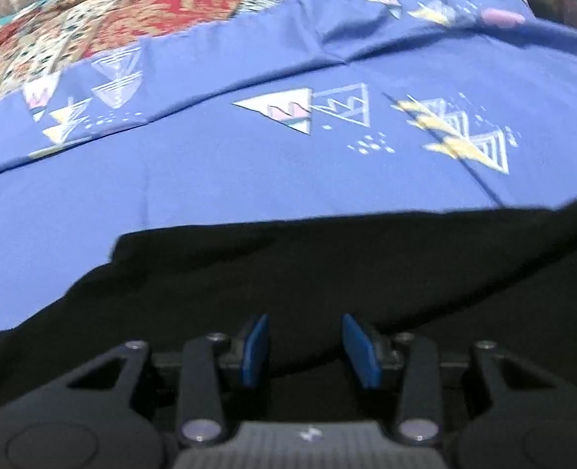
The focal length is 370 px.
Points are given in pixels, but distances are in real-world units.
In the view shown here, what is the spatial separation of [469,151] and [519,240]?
126 mm

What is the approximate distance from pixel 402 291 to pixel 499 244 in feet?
0.209

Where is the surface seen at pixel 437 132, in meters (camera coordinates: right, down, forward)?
(0.133, -0.092, 0.300)

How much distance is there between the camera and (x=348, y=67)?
426 millimetres

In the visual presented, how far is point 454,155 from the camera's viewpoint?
0.275m

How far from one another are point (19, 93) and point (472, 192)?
61.4cm

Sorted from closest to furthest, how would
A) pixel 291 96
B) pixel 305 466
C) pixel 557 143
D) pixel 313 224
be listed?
pixel 305 466 → pixel 313 224 → pixel 557 143 → pixel 291 96

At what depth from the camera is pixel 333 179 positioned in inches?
10.89

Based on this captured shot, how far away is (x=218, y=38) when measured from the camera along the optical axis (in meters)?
0.442

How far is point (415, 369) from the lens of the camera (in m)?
0.079

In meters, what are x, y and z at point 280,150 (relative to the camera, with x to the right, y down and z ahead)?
(-0.007, -0.073, 0.315)

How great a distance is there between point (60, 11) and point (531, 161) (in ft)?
3.482

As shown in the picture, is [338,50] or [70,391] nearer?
[70,391]

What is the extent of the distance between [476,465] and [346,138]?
29.6 centimetres

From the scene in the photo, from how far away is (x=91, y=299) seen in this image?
7.84 inches

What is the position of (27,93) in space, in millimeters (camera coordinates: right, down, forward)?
(-404, -213, 425)

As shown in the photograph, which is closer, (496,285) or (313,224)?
(496,285)

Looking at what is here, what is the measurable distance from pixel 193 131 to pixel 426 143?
0.759 feet

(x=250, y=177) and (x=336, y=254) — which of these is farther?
(x=250, y=177)

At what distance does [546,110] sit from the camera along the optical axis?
31.4 cm

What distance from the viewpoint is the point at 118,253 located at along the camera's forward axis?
0.215 meters

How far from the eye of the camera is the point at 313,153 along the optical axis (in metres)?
0.305

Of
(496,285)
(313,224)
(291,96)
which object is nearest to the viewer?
(496,285)
